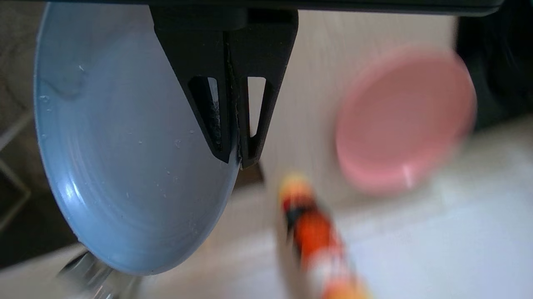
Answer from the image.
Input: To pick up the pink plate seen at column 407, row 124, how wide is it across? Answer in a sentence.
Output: Width-wise, the pink plate seen at column 407, row 124 comes in at 8.5 inches.
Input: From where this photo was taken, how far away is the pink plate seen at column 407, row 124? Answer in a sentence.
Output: From where the picture was taken, the pink plate seen at column 407, row 124 is about 16.1 inches away.
